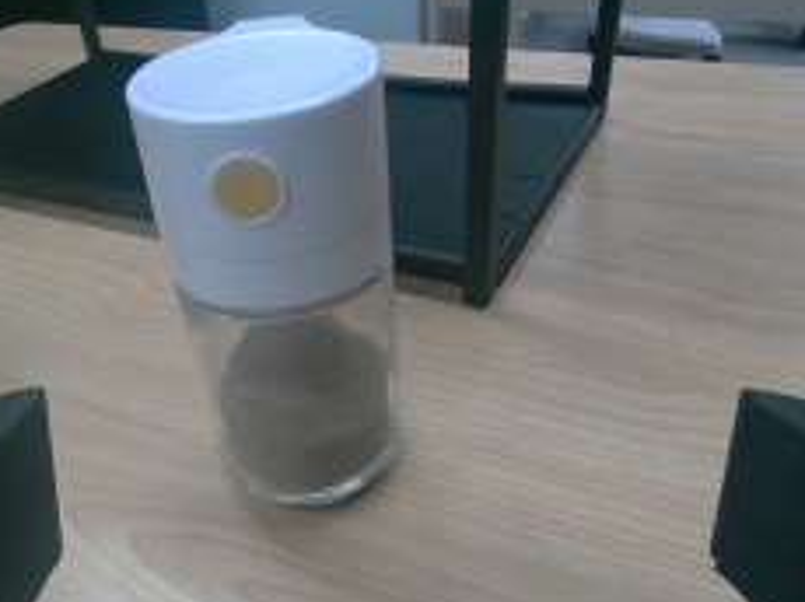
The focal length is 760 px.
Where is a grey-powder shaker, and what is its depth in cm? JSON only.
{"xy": [285, 257], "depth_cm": 17.7}
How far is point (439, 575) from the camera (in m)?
0.220
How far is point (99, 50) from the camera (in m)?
0.616
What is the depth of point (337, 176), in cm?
16.9
